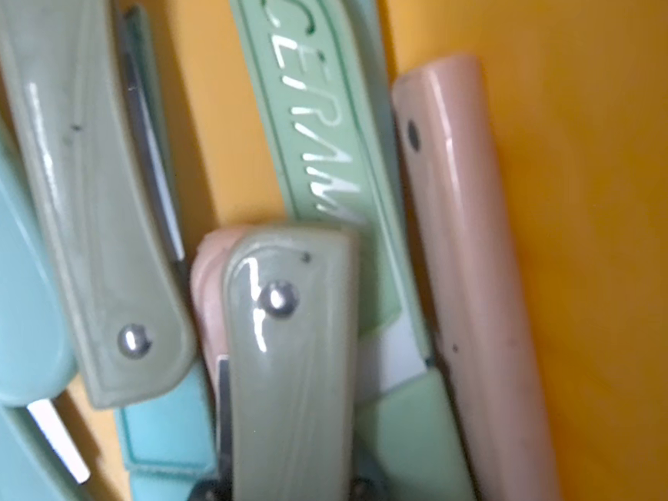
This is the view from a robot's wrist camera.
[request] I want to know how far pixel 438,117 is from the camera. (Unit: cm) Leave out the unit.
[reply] 8.6
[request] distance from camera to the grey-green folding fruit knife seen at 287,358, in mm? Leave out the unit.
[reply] 81
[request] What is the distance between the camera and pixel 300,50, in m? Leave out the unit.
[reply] 0.086
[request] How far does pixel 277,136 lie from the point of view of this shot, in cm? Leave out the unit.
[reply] 9.0
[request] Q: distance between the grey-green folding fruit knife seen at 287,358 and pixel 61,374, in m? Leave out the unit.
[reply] 0.046
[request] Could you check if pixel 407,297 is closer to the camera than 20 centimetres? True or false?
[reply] true
